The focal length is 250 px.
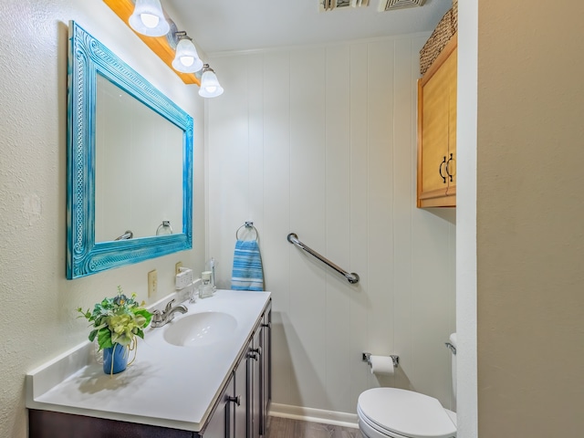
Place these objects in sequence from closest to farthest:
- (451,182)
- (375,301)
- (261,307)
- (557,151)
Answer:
(557,151) < (451,182) < (261,307) < (375,301)

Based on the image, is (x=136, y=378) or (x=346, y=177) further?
(x=346, y=177)

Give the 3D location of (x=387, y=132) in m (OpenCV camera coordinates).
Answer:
(0.60, -0.54, 1.55)

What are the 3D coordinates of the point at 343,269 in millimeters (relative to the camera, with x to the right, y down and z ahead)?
(334, 328, 1596)

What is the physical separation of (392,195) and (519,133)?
0.99 meters

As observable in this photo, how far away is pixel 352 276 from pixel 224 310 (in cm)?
81

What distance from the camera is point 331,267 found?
1603 millimetres

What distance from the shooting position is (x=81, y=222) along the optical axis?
805mm

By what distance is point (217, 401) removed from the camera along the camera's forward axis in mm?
728

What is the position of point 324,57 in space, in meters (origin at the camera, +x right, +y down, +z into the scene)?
(0.21, -1.05, 1.60)

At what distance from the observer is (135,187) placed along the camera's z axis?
109cm

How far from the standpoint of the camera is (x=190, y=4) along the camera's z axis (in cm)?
130

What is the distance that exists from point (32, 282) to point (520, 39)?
1.37 m

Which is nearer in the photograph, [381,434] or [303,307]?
[381,434]

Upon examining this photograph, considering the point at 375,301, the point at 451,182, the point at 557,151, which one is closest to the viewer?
the point at 557,151

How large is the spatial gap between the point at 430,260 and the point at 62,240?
5.78ft

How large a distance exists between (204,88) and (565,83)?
144 cm

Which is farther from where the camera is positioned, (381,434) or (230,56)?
(230,56)

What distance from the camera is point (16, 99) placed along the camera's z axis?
641mm

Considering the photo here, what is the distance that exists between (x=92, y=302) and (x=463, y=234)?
1189mm

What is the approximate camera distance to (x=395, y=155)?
5.07 ft

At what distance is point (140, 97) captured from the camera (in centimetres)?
108

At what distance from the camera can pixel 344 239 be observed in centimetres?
160
